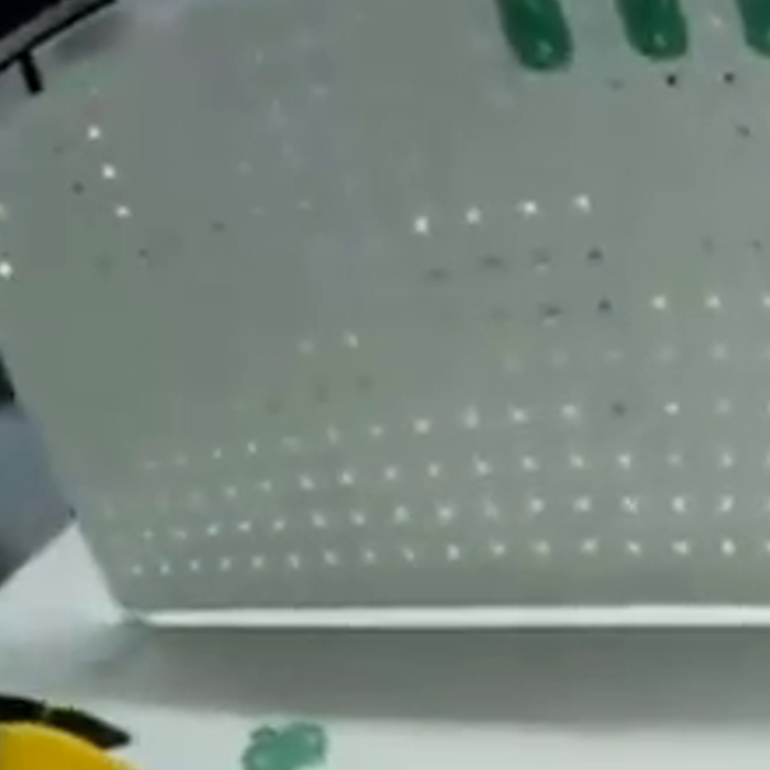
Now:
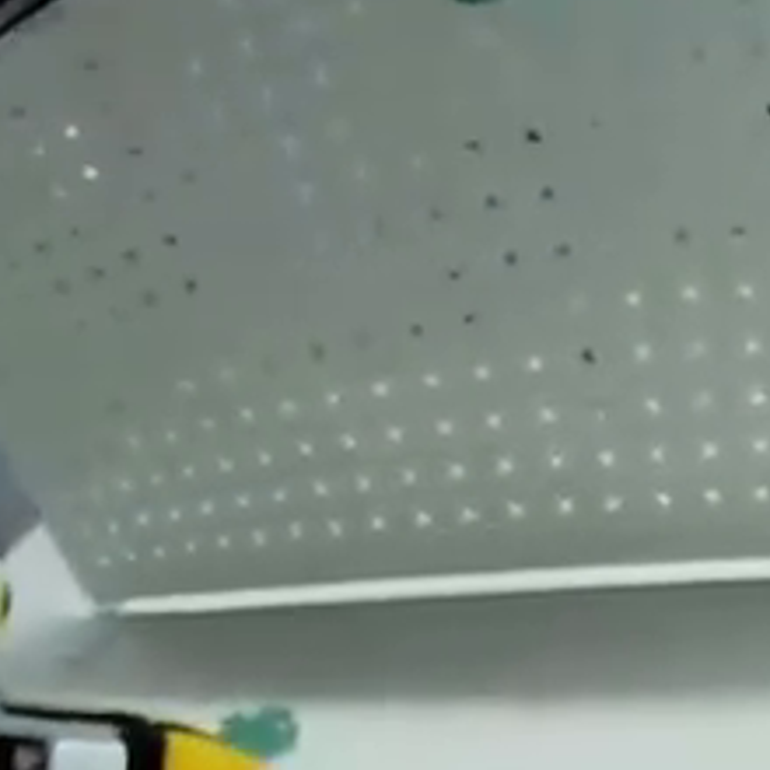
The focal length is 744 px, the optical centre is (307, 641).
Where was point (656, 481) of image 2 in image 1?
[675, 529]
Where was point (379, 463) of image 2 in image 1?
[416, 496]
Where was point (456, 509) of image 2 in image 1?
[486, 544]
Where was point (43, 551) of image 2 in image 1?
[74, 556]
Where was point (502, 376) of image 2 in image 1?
[537, 420]
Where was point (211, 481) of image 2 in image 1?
[250, 500]
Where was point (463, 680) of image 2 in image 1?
[482, 707]
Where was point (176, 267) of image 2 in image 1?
[233, 294]
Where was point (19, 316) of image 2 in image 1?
[73, 327]
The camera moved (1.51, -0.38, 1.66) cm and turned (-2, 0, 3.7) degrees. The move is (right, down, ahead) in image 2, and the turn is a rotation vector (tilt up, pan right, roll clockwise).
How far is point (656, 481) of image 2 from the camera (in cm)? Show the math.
Same point in image 1: (675, 529)
Lens distortion: too large to triangulate
Depth ~ 32.6 cm
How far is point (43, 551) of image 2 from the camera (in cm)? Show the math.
Same point in image 1: (74, 556)
Lens distortion: too large to triangulate
Depth ~ 70.5 cm
